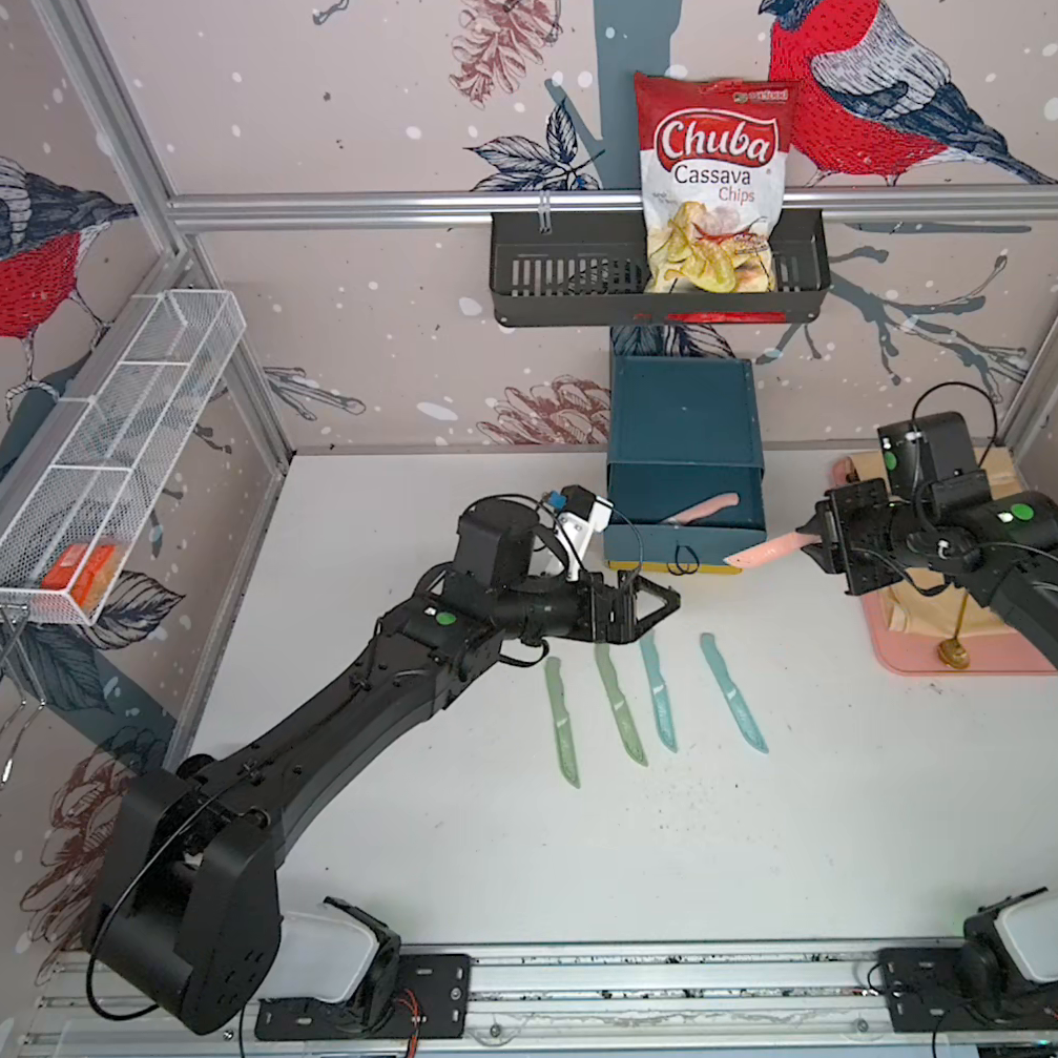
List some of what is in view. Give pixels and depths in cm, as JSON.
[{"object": "turquoise knife", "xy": [713, 654], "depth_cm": 99.1}, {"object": "aluminium frame post", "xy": [139, 151], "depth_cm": 87.6}, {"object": "red packet in rack", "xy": [80, 571], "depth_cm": 64.9}, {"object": "Chuba cassava chips bag", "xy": [714, 153], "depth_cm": 83.5}, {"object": "horizontal aluminium bar", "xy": [181, 198], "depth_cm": 94.4}, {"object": "black wire basket", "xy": [554, 267], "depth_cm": 95.8}]
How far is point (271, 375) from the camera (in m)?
1.175
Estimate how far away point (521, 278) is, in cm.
95.7
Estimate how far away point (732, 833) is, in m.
0.852
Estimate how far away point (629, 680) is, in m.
0.972
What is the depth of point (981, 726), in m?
0.927
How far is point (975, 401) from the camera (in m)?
1.232
